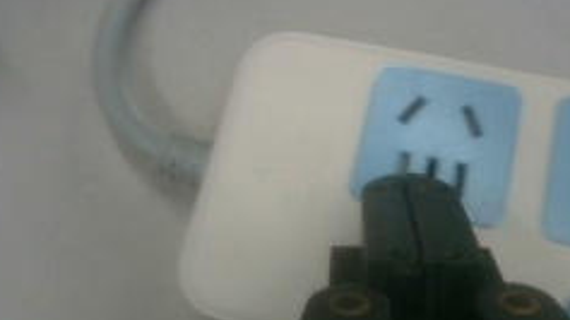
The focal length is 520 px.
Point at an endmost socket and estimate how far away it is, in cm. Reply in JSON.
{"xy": [436, 123], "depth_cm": 11.8}
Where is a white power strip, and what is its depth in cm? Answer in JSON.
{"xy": [294, 196], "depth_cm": 11.5}
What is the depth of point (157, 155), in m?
0.132
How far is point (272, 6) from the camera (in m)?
0.162
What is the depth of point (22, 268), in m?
0.143
